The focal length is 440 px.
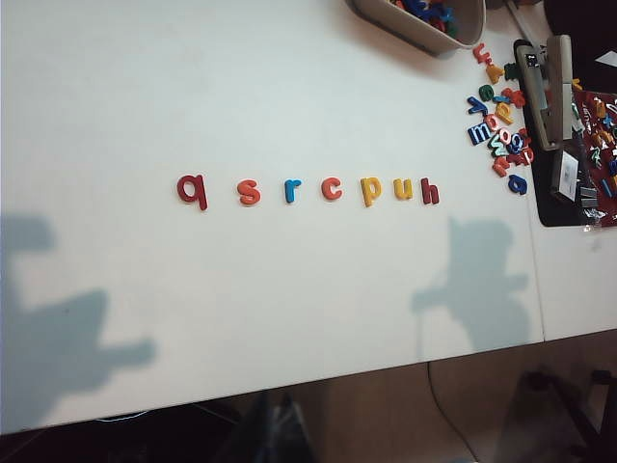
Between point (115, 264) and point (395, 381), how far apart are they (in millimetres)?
1139

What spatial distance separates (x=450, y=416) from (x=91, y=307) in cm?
133.4

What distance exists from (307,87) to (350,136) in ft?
0.23

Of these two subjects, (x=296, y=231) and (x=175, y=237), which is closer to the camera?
(x=175, y=237)

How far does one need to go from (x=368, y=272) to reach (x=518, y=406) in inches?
54.45

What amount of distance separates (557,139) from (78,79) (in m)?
0.61

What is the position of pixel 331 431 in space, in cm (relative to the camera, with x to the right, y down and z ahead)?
(4.0, 55.1, 121.6)

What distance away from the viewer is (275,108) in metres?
0.45

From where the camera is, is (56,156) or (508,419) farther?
(508,419)

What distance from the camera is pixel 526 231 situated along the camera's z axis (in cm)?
61.4

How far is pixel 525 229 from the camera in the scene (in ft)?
2.01

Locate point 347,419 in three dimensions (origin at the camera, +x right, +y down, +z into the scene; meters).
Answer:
(0.087, 0.529, 1.245)

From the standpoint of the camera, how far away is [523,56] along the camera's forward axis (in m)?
0.65

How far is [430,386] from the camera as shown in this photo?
1.39 metres

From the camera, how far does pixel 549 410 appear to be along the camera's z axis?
64.15 inches

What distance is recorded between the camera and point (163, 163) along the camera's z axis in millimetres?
390

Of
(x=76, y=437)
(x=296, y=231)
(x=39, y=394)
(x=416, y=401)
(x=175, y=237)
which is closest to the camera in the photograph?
(x=39, y=394)

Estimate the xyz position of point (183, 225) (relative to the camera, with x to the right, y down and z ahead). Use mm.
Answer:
(-119, -7, 390)

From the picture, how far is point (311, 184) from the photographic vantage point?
0.46m

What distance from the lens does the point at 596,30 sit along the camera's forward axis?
0.69 metres

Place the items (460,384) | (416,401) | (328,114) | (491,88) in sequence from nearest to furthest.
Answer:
(328,114), (491,88), (416,401), (460,384)

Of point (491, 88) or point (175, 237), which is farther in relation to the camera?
point (491, 88)

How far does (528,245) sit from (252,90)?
16.92 inches
